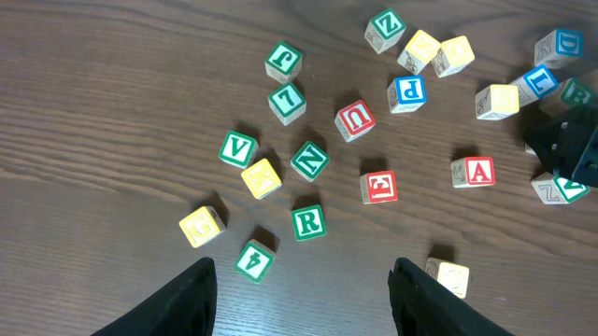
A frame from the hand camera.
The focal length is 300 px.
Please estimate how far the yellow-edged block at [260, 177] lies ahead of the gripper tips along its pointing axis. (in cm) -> 19.5 cm ahead.
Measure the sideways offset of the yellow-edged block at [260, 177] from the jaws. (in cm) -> Roughly 4.0 cm left for the yellow-edged block at [260, 177].
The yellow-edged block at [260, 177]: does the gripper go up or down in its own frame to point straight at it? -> In the gripper frame, pointing straight at the yellow-edged block at [260, 177] requires the gripper to move down.
